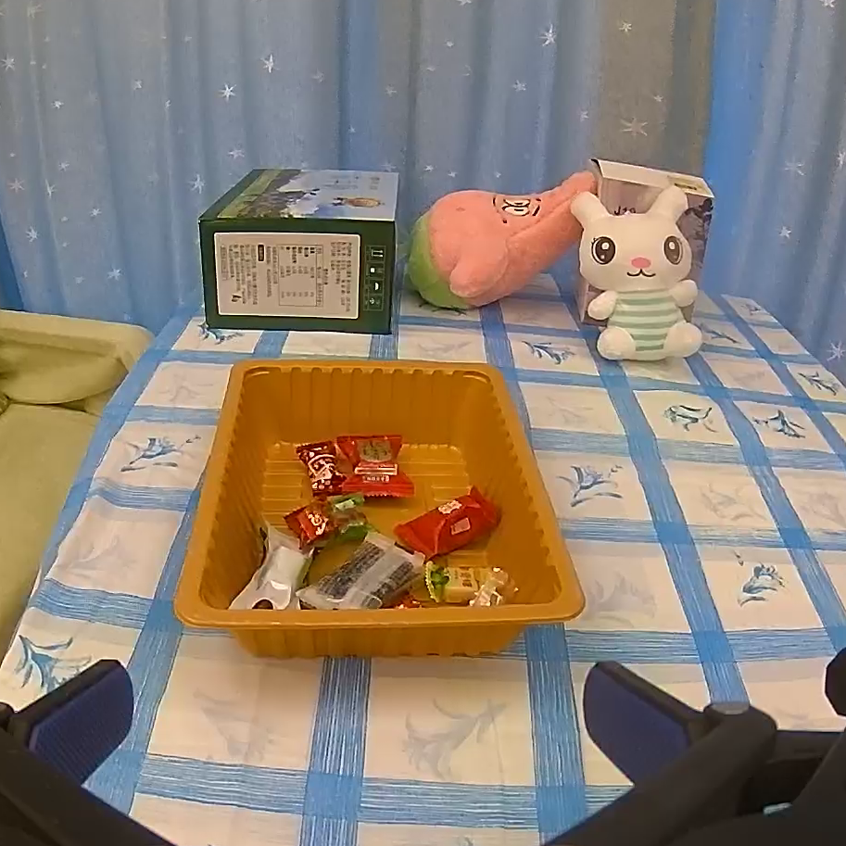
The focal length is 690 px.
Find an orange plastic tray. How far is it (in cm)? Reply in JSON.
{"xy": [369, 377], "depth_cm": 54.8}
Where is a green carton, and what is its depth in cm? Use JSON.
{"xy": [299, 252], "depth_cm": 68.0}
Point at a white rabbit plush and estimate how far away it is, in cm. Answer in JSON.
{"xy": [642, 280], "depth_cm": 65.0}
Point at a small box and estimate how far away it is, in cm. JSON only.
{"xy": [656, 187], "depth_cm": 65.7}
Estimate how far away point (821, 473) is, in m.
0.55
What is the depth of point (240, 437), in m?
0.49
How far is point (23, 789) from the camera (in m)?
0.07
